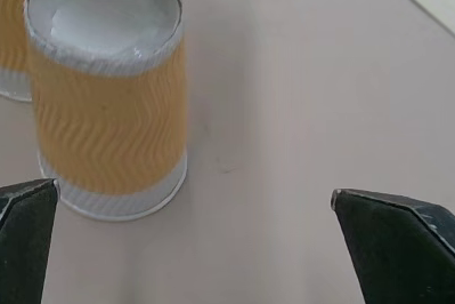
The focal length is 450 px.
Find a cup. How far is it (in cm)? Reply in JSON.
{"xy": [106, 64], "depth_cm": 14.8}
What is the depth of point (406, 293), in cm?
7.5
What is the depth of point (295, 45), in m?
0.28
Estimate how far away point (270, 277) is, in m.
0.20
